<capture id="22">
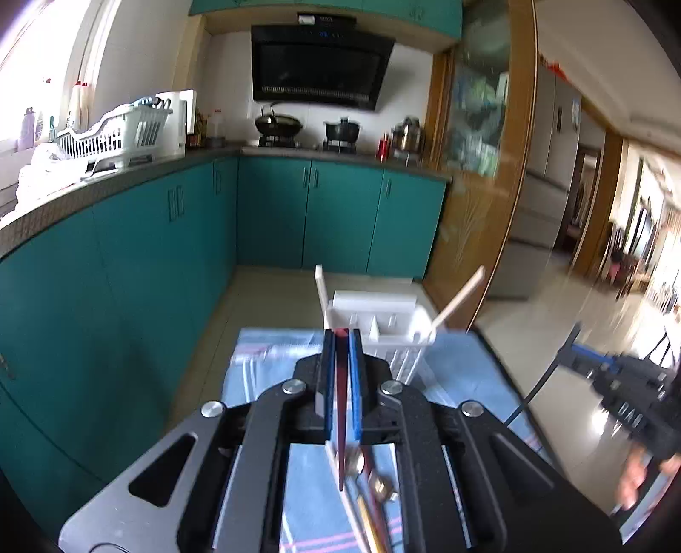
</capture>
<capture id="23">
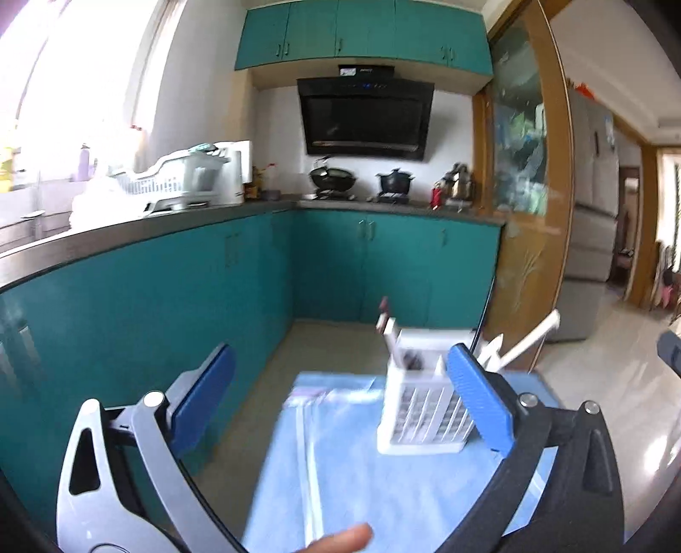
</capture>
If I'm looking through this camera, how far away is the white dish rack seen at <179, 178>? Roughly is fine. 0.6 meters, roughly.
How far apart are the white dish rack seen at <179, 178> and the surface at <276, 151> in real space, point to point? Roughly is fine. Close to 1.4 meters.
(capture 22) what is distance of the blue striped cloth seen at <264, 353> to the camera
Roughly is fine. Maybe 0.5 meters.
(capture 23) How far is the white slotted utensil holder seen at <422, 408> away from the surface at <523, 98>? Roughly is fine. I get 1.7 meters.
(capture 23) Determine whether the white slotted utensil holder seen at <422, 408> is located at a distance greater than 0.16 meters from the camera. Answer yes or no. Yes
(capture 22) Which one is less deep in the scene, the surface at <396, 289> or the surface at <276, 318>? The surface at <276, 318>, it seems.
